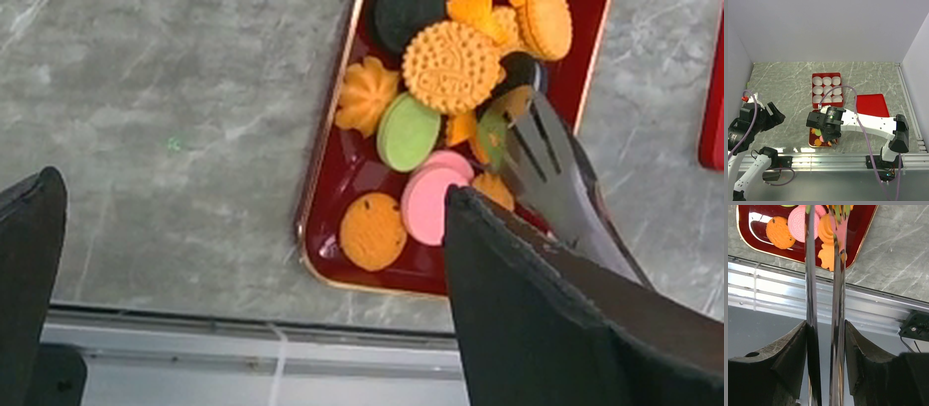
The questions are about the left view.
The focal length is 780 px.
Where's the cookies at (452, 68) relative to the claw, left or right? right
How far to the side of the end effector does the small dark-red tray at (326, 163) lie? 0.027 m right
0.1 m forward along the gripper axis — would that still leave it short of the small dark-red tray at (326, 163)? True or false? true
